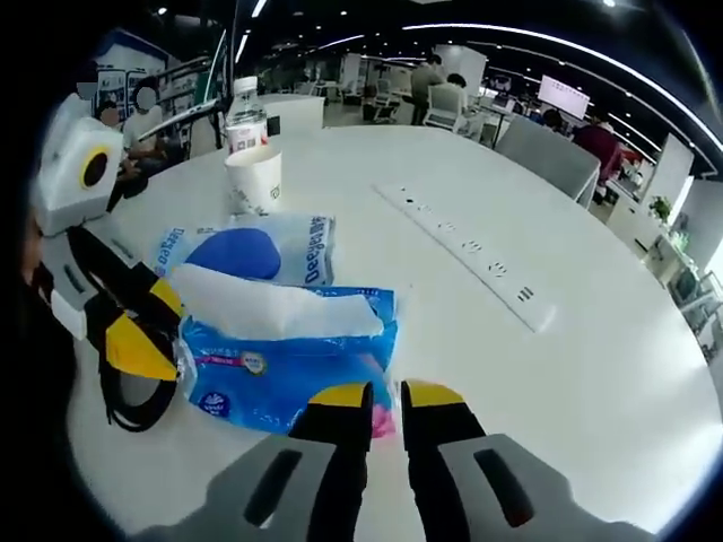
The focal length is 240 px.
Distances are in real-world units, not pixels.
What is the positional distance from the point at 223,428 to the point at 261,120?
0.330 m

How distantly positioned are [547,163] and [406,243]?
0.797 meters

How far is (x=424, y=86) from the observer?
243.8 cm

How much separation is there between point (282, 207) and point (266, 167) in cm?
8.6

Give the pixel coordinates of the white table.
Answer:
[588,339]

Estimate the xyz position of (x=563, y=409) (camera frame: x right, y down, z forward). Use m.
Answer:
(0.161, 0.118, 0.142)

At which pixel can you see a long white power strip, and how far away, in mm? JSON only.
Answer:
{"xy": [470, 251], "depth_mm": 273}

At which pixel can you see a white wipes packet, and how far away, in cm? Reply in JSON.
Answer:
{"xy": [254, 251], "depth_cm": 20.9}

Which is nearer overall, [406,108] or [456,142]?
[456,142]

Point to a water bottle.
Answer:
(245, 113)

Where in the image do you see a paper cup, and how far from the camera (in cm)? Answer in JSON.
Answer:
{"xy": [255, 177], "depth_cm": 21.3}

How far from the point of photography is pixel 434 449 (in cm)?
6.0

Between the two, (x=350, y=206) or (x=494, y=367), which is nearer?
(x=494, y=367)

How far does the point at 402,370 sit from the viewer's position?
16.5 centimetres

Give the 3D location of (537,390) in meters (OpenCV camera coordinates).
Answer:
(0.134, 0.098, 0.157)

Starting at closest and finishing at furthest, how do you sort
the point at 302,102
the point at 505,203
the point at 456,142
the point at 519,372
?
the point at 519,372 < the point at 505,203 < the point at 456,142 < the point at 302,102

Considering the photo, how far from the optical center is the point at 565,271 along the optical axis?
0.909 ft

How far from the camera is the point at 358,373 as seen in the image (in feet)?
0.410

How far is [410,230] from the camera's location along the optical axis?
284 millimetres

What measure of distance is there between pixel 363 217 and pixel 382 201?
0.172 ft

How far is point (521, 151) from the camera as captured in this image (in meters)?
0.747

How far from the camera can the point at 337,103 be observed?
4.387m

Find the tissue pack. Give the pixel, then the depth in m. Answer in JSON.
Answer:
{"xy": [282, 363], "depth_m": 0.121}
